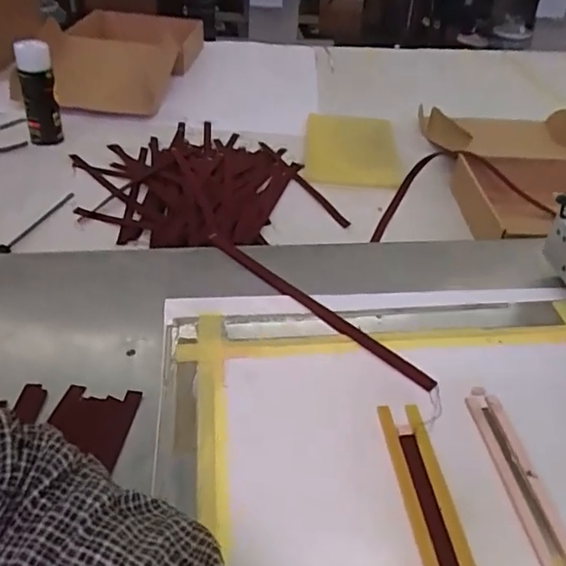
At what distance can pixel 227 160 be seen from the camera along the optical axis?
3.718 ft

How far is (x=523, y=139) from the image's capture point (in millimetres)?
1220

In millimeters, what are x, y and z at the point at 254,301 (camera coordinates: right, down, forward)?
(-33, 21, 654)

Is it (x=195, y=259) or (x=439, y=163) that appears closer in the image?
(x=195, y=259)

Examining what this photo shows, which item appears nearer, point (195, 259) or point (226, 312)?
point (226, 312)

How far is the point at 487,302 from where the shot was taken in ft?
2.223

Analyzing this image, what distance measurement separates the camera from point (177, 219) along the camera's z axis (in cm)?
90.0

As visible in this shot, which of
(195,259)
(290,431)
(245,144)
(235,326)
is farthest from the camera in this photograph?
(245,144)

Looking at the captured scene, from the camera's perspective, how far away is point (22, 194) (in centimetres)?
102.5

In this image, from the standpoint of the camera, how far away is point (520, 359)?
0.617 meters

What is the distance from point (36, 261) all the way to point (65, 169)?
42.9 cm

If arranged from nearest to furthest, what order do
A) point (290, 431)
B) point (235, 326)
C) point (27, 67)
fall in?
point (290, 431) → point (235, 326) → point (27, 67)

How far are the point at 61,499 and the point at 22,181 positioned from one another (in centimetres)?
82.7

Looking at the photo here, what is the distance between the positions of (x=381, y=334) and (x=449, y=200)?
0.644 meters

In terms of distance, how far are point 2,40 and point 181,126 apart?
0.468 metres

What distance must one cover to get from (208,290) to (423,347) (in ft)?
0.823

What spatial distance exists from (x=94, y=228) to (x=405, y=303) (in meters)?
0.547

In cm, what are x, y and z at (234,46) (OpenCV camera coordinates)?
(-15.9, -77.9, 185.1)

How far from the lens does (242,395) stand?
565 mm

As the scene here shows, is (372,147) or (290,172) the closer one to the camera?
(290,172)

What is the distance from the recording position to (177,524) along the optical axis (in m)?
0.396

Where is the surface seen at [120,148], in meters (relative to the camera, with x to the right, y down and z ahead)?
(-0.325, -0.269, 1.136)

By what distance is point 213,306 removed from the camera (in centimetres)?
64.3
